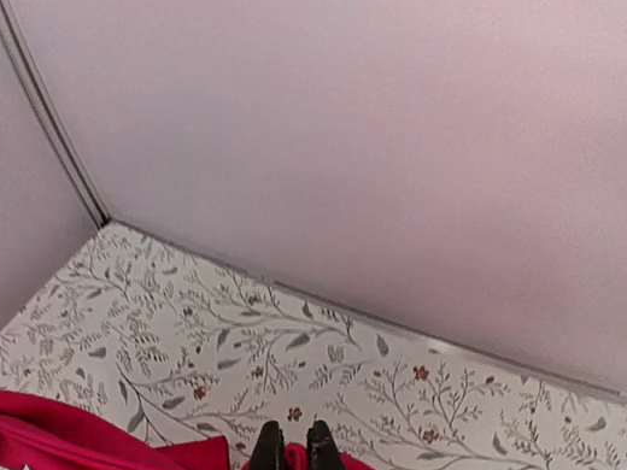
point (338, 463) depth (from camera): 2.9 inches
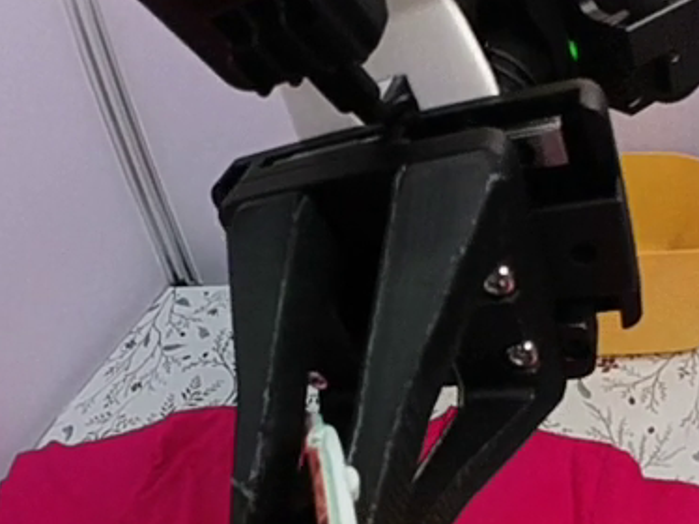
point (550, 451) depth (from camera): 18.0 inches
